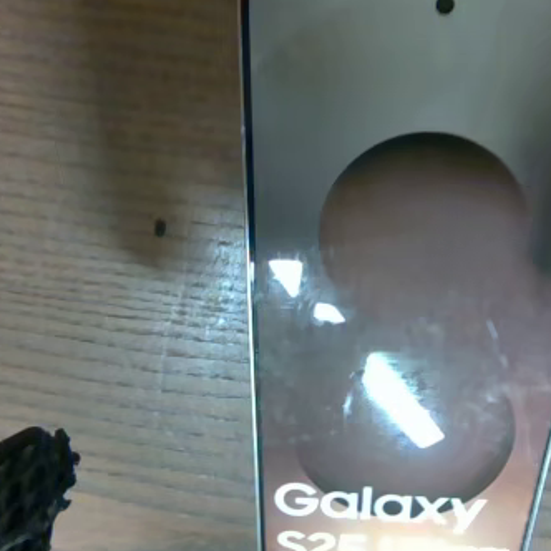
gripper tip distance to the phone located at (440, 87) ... 7.5 centimetres
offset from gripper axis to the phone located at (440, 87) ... 2.4 centimetres to the right and 5.8 centimetres up
